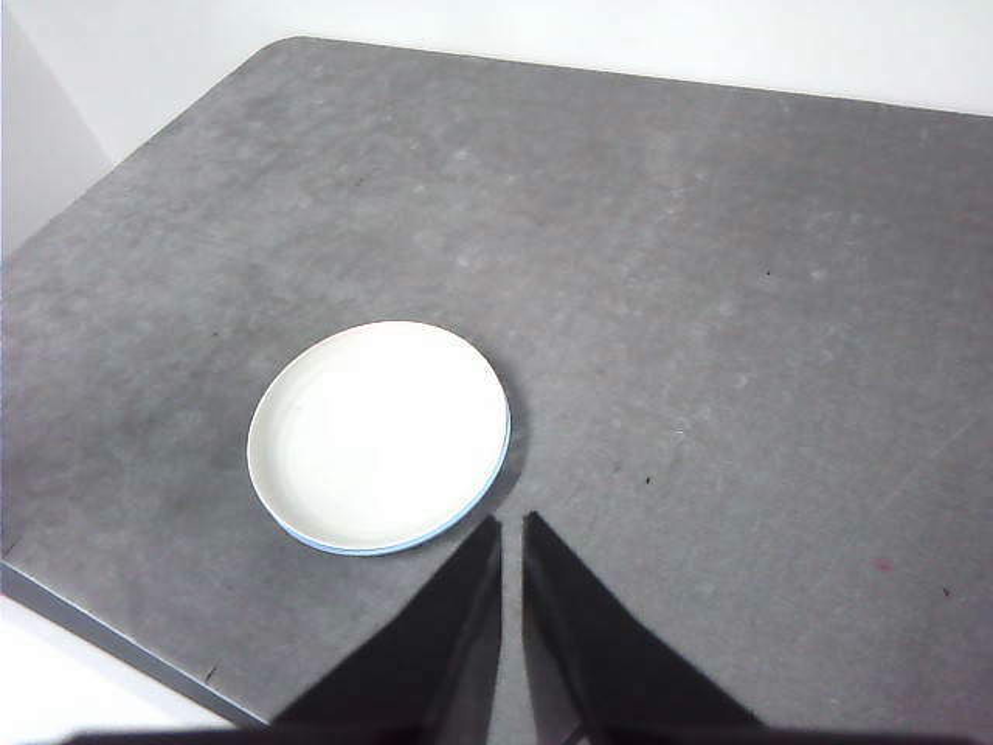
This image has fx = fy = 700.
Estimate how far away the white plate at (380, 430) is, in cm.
53.1
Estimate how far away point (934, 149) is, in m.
0.68
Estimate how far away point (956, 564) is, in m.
0.45
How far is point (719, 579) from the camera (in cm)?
46.0
